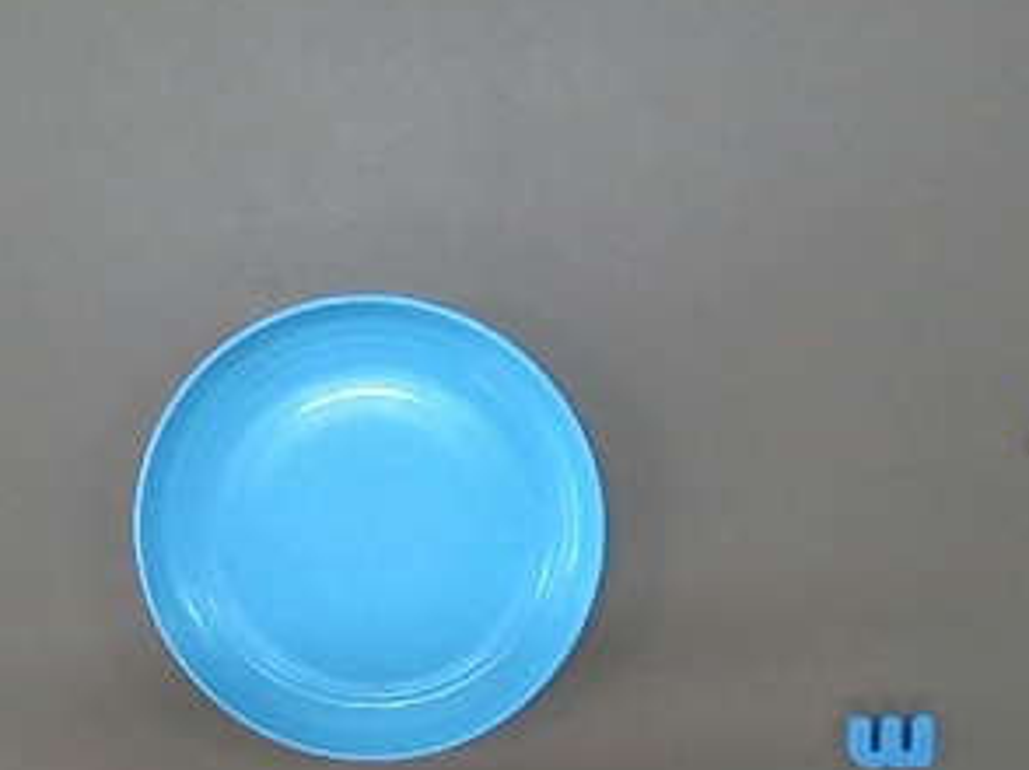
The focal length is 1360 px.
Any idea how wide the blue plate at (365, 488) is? 7.8 in
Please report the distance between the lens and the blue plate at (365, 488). 23.1 in
